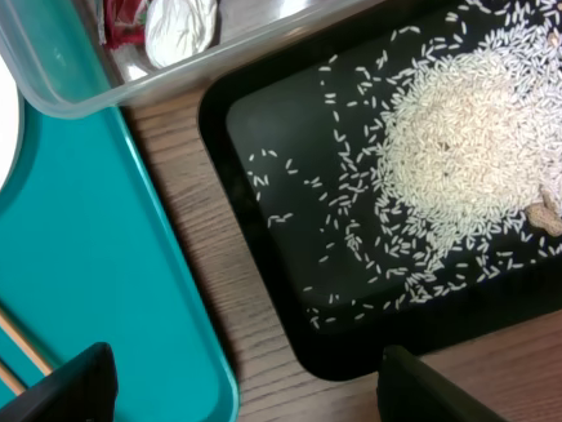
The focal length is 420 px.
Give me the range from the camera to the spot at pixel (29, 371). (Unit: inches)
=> Close to 11 inches.
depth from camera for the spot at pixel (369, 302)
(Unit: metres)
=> Close to 0.28 metres.
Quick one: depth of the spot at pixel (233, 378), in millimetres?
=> Maybe 276 millimetres.
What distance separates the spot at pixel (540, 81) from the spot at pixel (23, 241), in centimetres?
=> It's about 34 centimetres.
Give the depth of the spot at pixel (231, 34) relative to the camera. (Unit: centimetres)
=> It's about 25 centimetres away.
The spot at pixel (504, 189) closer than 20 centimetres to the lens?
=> no
